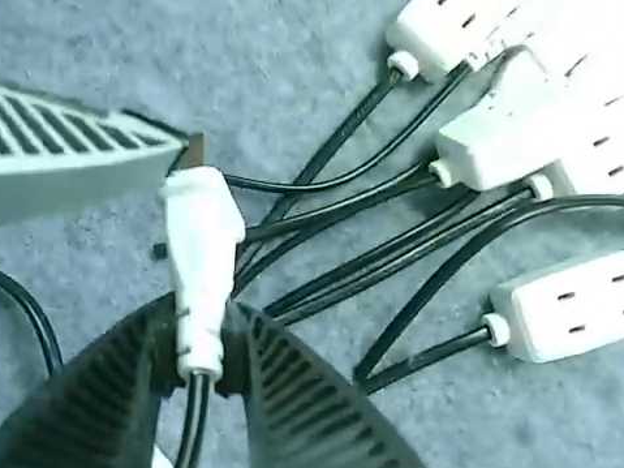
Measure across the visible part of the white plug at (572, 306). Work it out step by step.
True size ~ 3.0 cm
Edge pixels: (559, 265), (586, 351)
Apparent size = sqrt((586 - 559)**2 + (351 - 265)**2) = 90 px
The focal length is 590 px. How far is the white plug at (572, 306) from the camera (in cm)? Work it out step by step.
Depth = focal length * true size / apparent size = 590 * 3.0 / 90 = 19.7 cm
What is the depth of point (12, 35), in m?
0.211
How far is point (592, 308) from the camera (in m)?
0.204
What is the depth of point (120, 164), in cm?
9.5
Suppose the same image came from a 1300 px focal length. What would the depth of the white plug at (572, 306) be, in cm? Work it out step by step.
Depth = focal length * true size / apparent size = 1300 * 3.0 / 90 = 43.3 cm
